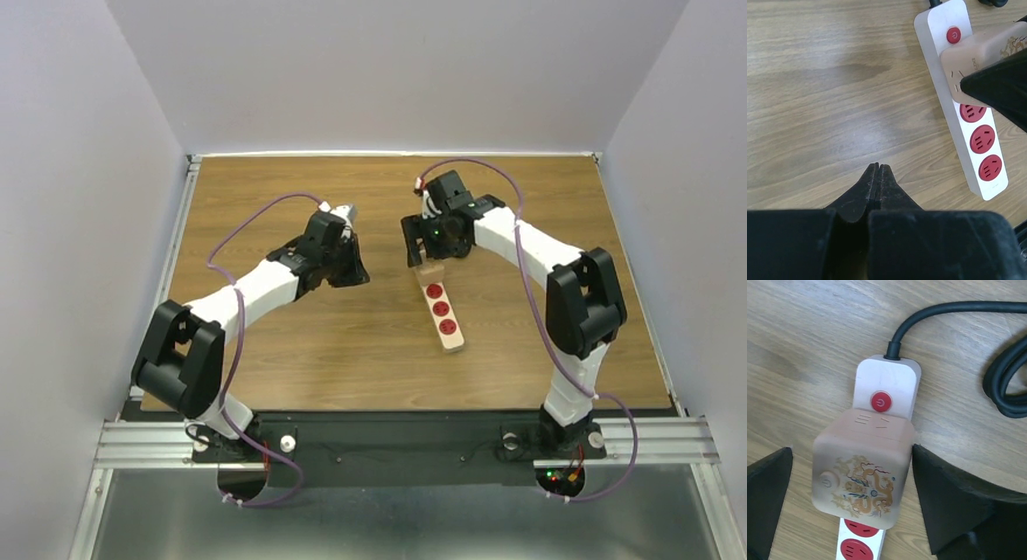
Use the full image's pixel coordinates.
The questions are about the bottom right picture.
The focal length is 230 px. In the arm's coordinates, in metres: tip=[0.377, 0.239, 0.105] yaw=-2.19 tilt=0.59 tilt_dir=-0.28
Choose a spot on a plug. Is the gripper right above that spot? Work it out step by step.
Plug: pixel (861, 475)
Where the gripper would land: (851, 451)
Gap right in the picture ≈ 0.011 m
Gap up in the picture ≈ -0.005 m
Picture right, in the arm's axes = (cos(yaw), sin(yaw)) = (cos(-2.19), sin(-2.19)) = (-0.580, -0.814)
Picture up, in the arm's axes = (-sin(yaw), cos(yaw)) = (0.814, -0.580)
Move = gap right * picture right + gap up * picture up = 0.011 * (-0.580, -0.814) + (-0.005) * (0.814, -0.580) = (-0.010, -0.006) m
Target = tip + move = (0.377, 0.239) + (-0.010, -0.006) = (0.367, 0.233) m
Distance to move = sqrt((-0.010)^2 + (-0.006)^2) = 0.012 m
Lined up (within 0.02 m)? 0.012 < 0.02, so yes
